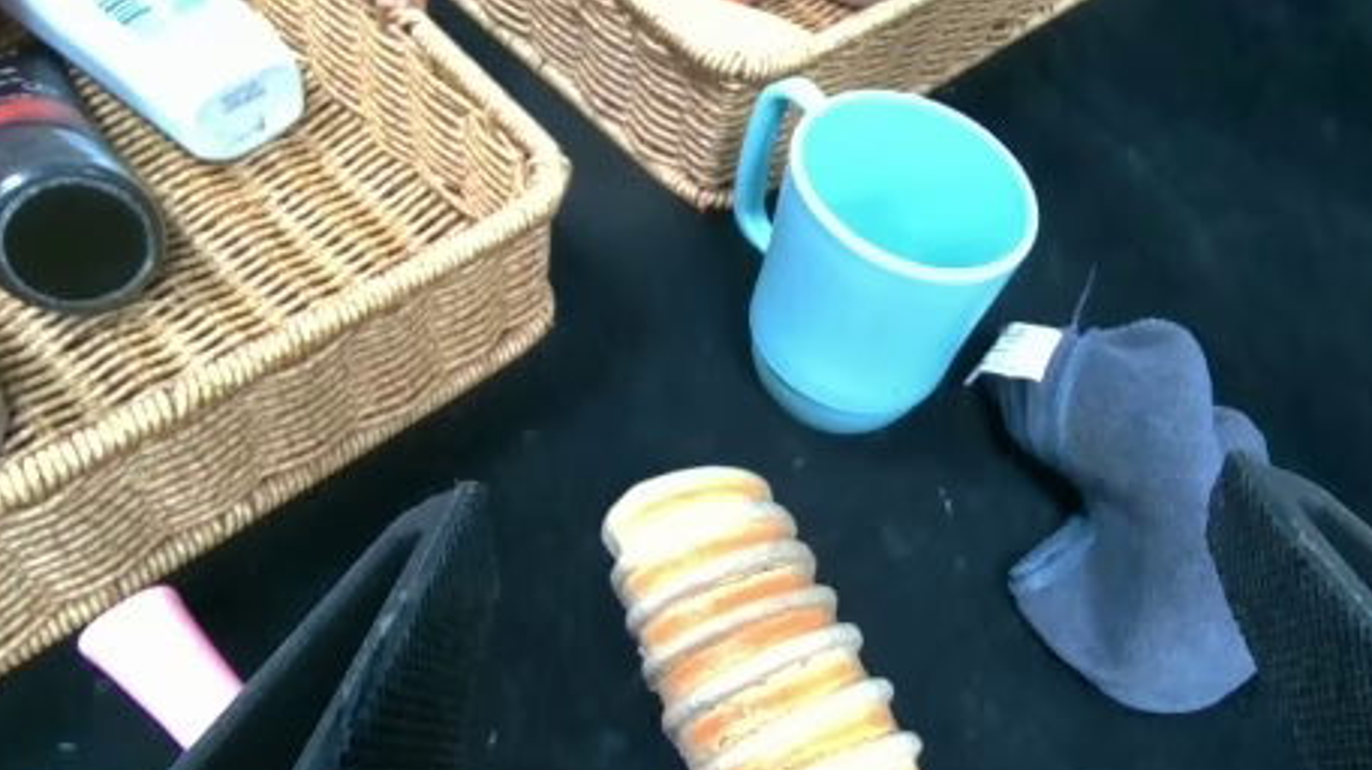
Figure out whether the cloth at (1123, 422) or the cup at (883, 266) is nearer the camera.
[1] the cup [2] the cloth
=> 1
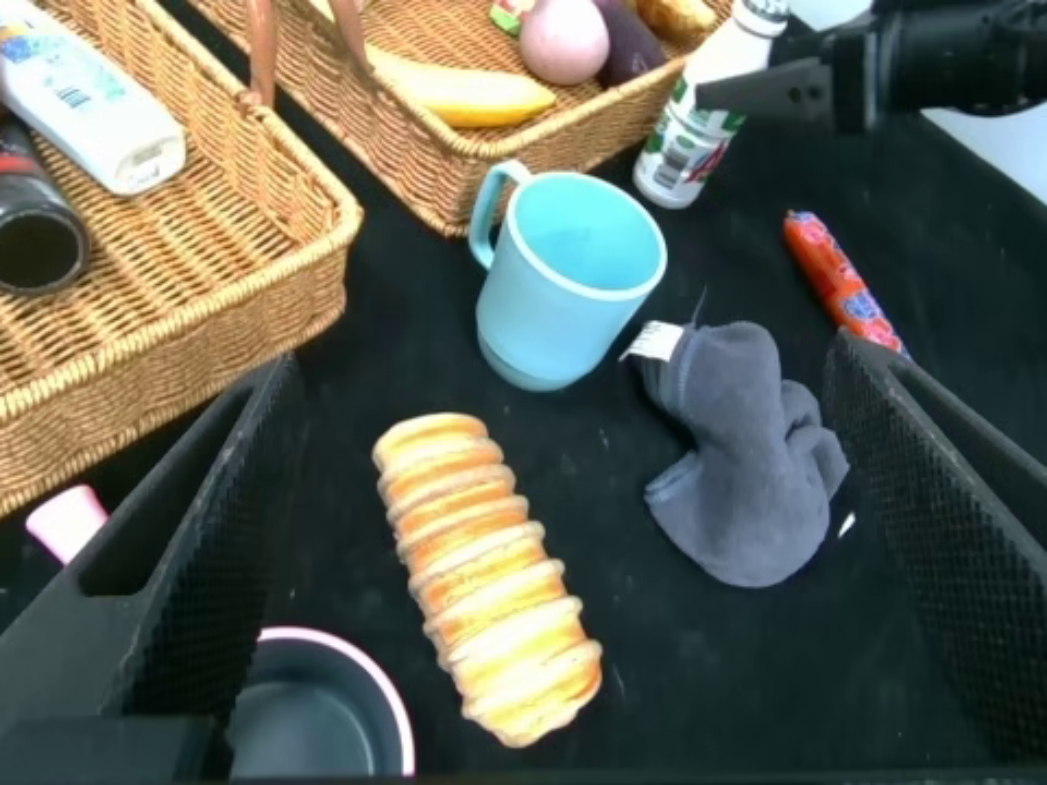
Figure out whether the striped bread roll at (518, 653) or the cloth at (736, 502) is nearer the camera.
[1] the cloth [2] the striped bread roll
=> 2
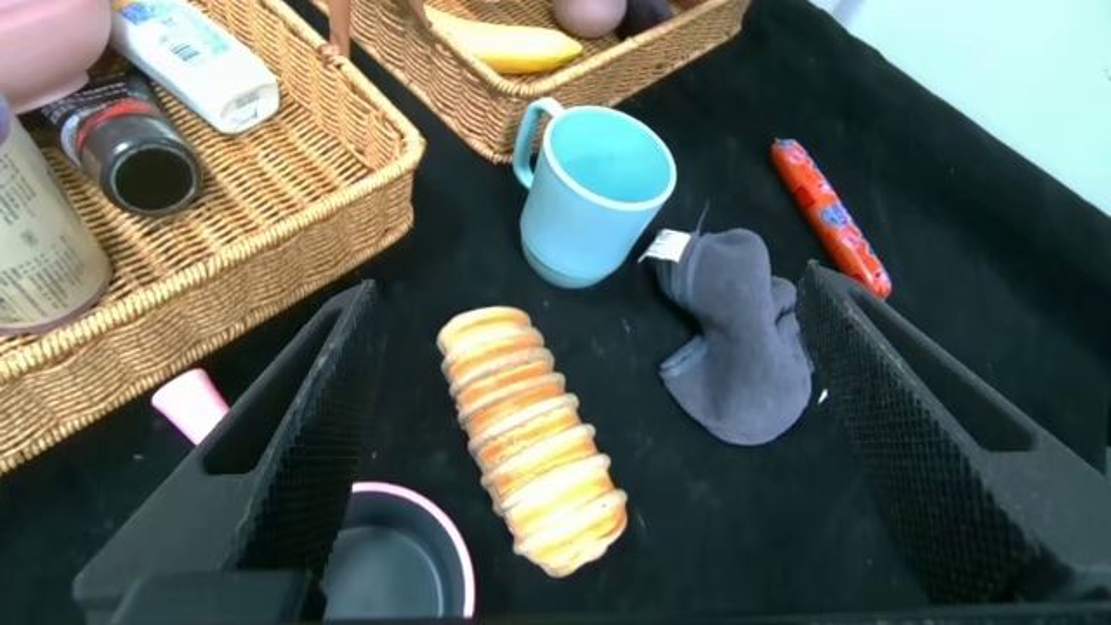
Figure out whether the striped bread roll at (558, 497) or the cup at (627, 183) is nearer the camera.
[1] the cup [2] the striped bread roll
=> 2
